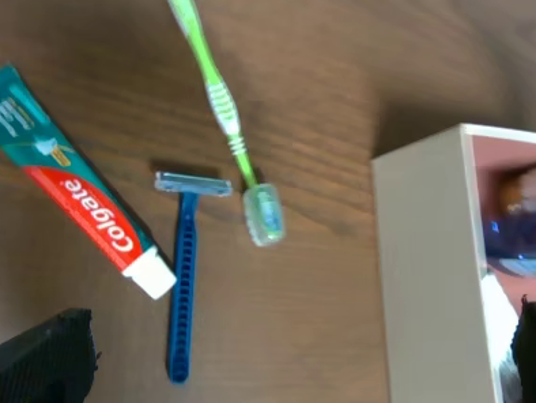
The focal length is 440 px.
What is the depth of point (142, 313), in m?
0.24
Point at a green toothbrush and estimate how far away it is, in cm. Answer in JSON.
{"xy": [263, 213], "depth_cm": 26.6}
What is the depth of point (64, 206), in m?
0.22
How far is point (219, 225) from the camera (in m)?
0.27
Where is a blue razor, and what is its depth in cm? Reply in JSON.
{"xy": [191, 185], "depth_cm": 24.9}
